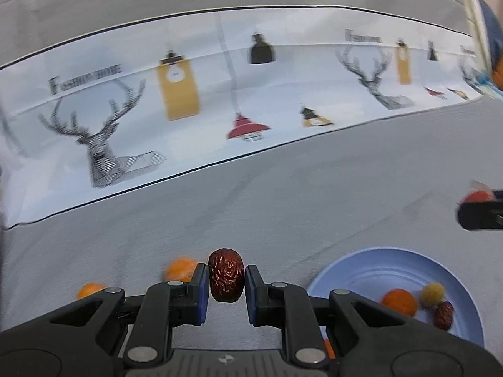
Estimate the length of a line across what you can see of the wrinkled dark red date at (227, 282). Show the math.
Physical size ≈ 3.0 cm
Edges: (224, 248), (229, 303)
Apparent size = √((229 − 224)² + (303 − 248)²) = 55 px
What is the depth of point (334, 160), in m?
0.420
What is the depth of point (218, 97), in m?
0.485
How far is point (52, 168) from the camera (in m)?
0.424
